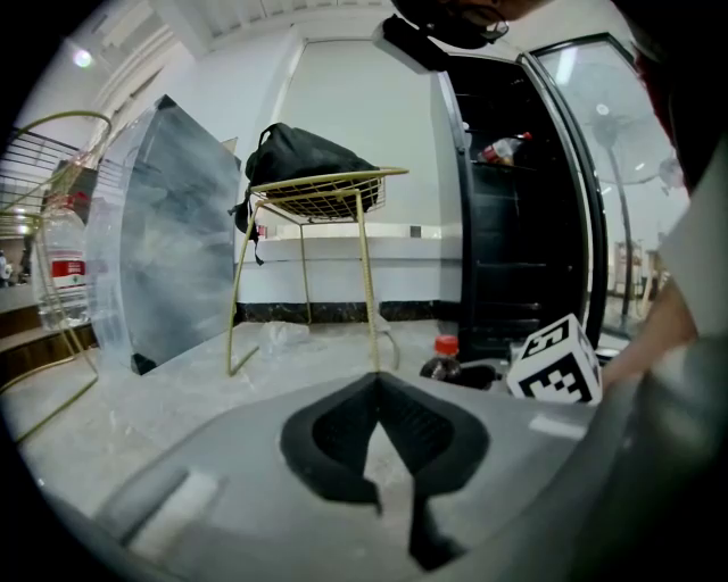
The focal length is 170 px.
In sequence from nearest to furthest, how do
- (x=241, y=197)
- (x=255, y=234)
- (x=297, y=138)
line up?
(x=297, y=138), (x=255, y=234), (x=241, y=197)

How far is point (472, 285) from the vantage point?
0.356 m

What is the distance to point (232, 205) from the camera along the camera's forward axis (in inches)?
24.39

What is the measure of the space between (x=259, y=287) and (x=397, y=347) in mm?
680

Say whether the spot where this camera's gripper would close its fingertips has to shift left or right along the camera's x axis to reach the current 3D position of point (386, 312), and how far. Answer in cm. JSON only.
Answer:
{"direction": "right", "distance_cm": 6.4}

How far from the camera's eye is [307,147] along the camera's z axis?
31.5 cm

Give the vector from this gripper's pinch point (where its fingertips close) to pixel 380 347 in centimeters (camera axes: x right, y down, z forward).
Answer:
(2.3, 13.5, 41.6)

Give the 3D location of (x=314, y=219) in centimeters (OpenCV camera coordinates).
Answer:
(-21.2, -25.8, 60.1)

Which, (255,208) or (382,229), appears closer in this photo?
(255,208)

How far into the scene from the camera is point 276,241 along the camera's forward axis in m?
0.724

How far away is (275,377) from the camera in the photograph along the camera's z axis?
1.127 feet

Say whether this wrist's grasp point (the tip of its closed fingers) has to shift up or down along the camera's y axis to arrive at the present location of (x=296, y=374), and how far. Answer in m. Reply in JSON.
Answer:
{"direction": "down", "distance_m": 0.155}

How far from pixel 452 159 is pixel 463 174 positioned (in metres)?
0.085

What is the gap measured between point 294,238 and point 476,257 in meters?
0.777

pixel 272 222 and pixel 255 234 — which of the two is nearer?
pixel 255 234

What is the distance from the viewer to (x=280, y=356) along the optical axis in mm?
447

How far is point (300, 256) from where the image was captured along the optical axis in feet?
2.421

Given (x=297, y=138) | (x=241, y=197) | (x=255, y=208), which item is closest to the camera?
(x=297, y=138)

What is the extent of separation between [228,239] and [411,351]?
0.882 m

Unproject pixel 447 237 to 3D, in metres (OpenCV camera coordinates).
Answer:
(0.266, -0.178, 0.548)

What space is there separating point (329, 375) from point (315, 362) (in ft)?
0.265

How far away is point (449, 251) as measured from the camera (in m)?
0.511

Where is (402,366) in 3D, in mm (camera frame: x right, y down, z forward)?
(80, 201, 410)

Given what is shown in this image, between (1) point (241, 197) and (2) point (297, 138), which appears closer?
(2) point (297, 138)

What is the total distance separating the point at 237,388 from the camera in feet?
0.932

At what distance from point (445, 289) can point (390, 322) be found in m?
0.305

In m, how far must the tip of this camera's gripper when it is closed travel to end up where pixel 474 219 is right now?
0.391
